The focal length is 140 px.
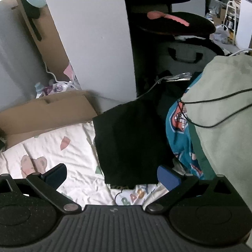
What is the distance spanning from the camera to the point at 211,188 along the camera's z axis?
0.07 meters

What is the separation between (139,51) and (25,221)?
0.72m

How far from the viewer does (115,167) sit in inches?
20.72

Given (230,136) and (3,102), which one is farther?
(3,102)

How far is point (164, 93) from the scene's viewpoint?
0.67 metres

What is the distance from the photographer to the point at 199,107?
32.4cm

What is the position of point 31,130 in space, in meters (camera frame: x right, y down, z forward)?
(-0.614, 0.021, 0.795)

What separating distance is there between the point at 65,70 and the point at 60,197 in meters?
0.78

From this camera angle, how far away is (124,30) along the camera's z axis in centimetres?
42.2

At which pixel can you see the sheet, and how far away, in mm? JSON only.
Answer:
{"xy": [69, 155], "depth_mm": 659}

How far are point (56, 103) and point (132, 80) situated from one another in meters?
0.37

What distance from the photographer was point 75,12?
0.33 metres

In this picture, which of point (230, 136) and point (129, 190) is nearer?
point (230, 136)

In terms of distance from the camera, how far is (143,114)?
632 millimetres

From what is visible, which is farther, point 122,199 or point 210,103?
point 122,199

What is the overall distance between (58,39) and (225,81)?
2.698ft

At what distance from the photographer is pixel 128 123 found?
60.5 centimetres

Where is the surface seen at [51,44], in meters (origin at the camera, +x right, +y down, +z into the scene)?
(-0.420, -0.482, 0.663)
